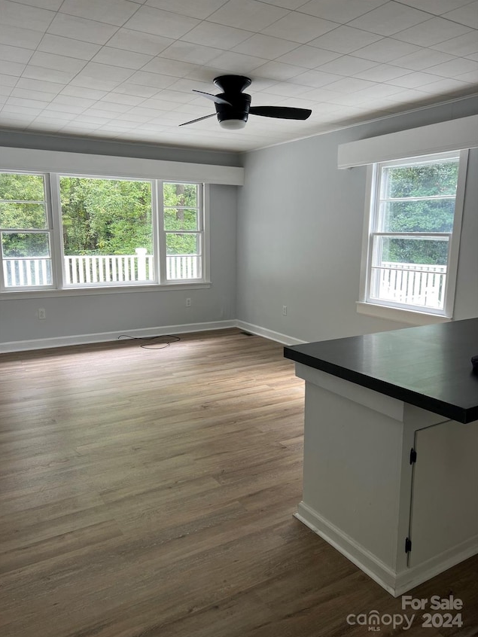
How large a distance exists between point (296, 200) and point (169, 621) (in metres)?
4.64

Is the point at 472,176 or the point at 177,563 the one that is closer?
the point at 177,563

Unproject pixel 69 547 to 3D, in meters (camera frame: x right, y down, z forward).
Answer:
(-0.75, 1.01, 2.06)

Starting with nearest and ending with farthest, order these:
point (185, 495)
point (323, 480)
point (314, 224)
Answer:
point (323, 480)
point (185, 495)
point (314, 224)

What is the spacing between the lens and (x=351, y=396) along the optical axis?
1.86 m

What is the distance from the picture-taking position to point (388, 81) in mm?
3334

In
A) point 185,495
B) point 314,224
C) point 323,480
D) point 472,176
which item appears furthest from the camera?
point 314,224

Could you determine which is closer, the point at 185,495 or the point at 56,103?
the point at 185,495

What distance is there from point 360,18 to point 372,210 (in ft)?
7.66

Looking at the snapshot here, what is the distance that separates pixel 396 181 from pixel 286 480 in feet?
9.97

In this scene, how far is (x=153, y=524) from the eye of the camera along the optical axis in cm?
223

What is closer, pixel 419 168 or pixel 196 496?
pixel 196 496

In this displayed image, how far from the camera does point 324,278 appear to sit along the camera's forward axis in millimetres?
5216

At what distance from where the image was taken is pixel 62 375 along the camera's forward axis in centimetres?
455

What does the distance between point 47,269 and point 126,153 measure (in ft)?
5.62

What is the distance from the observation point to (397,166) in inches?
170

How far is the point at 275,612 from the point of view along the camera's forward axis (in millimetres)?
1701

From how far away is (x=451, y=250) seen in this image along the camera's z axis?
3.85m

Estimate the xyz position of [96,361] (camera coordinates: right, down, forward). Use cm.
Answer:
(-153, 47, 503)

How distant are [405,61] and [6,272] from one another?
455cm

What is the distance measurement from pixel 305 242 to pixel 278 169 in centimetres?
104

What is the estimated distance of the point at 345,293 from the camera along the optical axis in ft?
16.3

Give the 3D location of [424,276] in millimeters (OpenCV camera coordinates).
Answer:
(1665, -374, 4181)
